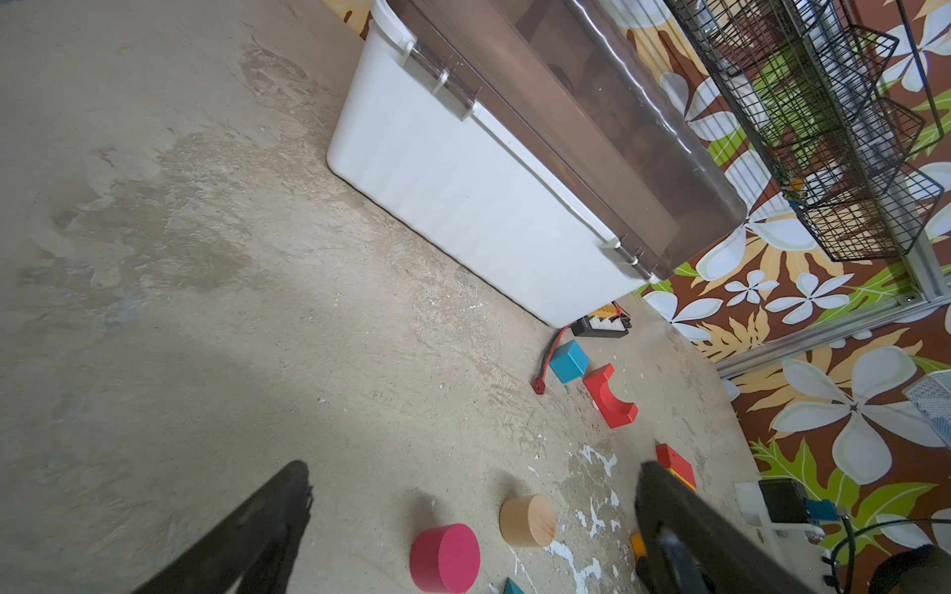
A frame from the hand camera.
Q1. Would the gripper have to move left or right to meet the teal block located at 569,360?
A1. right

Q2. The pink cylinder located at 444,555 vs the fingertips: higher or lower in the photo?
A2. lower

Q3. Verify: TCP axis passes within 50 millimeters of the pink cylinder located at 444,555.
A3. no

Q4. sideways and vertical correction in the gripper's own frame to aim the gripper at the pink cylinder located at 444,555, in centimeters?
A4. left by 1.5 centimeters, then down by 11.3 centimeters

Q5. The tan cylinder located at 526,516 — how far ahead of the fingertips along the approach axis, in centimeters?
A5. ~7.9 centimeters

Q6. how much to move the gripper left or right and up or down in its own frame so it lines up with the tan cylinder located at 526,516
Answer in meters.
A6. right by 0.039 meters, then down by 0.144 meters

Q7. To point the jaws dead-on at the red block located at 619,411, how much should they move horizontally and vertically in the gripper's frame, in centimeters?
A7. right by 17.6 centimeters, then down by 20.4 centimeters

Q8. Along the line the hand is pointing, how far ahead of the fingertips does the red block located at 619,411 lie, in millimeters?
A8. ~229 millimeters

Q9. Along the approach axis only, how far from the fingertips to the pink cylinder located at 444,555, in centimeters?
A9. ~4.1 centimeters

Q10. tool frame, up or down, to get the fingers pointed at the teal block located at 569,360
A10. down

